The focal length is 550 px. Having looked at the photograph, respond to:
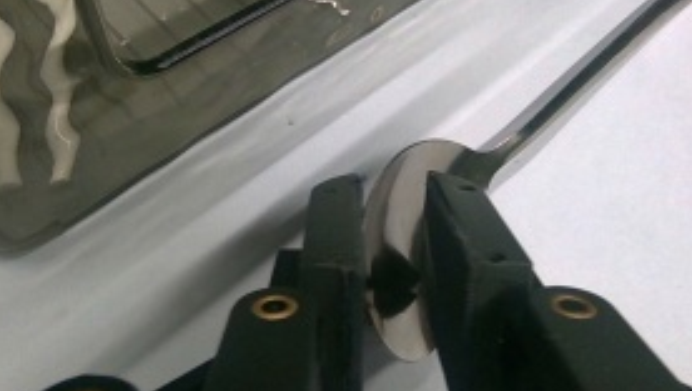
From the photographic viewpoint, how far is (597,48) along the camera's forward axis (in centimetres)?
15.9

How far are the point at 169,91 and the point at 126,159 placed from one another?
17 millimetres

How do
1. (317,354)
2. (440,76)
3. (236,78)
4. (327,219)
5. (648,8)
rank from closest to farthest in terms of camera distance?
(317,354) < (327,219) < (236,78) < (440,76) < (648,8)

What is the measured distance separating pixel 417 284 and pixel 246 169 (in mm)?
51

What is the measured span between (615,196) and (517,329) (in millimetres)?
81

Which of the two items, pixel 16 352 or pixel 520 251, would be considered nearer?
pixel 520 251

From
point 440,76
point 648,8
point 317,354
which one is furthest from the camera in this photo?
point 648,8

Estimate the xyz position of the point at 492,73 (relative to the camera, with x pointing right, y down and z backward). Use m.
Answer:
(0.040, -0.033, -0.148)

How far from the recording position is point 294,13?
0.366 feet

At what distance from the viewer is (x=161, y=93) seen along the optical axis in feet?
0.33

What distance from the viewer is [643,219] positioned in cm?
13.4

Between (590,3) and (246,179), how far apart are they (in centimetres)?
12.1

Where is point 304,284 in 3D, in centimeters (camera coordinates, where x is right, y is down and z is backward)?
(-0.6, 1.2, -7.4)

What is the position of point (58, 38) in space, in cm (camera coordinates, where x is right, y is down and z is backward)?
(-3.9, -2.1, -7.3)

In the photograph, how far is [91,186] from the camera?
0.346ft

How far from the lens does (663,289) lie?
0.414ft

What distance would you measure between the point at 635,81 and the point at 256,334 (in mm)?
139

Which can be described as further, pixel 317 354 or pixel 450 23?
pixel 450 23

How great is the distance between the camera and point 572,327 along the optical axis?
0.07 metres

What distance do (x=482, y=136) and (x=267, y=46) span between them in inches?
2.33

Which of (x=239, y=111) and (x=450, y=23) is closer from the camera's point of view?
(x=239, y=111)

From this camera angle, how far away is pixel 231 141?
4.98 inches

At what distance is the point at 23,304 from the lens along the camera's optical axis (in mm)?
104
